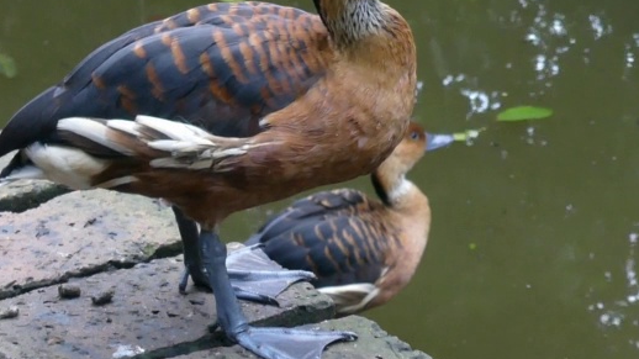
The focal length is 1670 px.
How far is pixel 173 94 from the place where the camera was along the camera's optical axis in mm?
2782

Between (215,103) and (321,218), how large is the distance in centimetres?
153

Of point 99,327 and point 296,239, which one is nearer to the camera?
point 99,327

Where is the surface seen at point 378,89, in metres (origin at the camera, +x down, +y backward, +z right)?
(-0.15, -2.87, 0.10)

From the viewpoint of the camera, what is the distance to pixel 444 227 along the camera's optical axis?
4.75 m

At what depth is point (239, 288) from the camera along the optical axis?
3168mm

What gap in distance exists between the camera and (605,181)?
4901 millimetres

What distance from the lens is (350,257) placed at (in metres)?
4.16

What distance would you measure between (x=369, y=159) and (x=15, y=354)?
688 mm

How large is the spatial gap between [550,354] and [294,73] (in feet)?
5.39

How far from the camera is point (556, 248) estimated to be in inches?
182

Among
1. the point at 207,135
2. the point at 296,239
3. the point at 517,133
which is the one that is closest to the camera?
the point at 207,135

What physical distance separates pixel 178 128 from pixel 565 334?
1.82 meters

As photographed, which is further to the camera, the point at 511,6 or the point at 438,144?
the point at 511,6

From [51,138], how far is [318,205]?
159cm

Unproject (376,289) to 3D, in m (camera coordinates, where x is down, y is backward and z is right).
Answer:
(0.28, -4.23, 0.14)

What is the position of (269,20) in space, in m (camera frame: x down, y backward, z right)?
(-0.28, -2.90, -0.09)

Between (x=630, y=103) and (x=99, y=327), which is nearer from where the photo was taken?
(x=99, y=327)

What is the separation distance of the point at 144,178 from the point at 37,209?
624mm

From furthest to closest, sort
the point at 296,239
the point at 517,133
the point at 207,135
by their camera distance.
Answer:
the point at 517,133, the point at 296,239, the point at 207,135

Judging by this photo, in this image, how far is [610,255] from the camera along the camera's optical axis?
457 centimetres

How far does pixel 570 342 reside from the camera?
425 centimetres

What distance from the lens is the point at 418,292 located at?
4.49 meters
